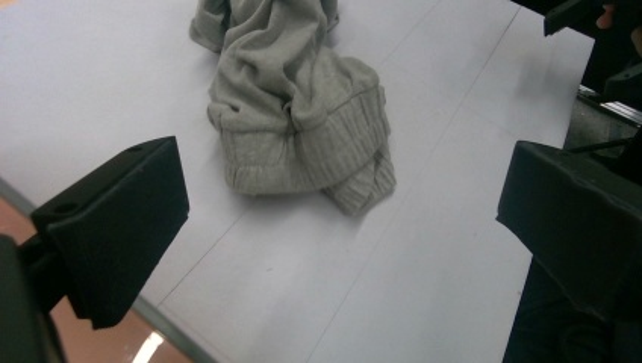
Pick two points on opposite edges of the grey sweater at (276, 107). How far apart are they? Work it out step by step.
Actual size ~ 11.5 cm
Opposite edges: (211, 123), (381, 84)
Apparent size = sqrt((381 - 211)**2 + (123 - 84)**2) = 174 px
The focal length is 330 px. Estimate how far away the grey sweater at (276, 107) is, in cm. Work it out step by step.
Distance = focal length * actual size / apparent size = 330 * 11.5 / 174 = 21.8 cm
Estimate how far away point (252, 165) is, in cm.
21.4
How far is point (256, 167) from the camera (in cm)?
21.5
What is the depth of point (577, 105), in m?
1.408
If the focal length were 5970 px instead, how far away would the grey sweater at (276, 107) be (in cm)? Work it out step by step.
Distance = focal length * actual size / apparent size = 5970 * 11.5 / 174 = 394.6 cm
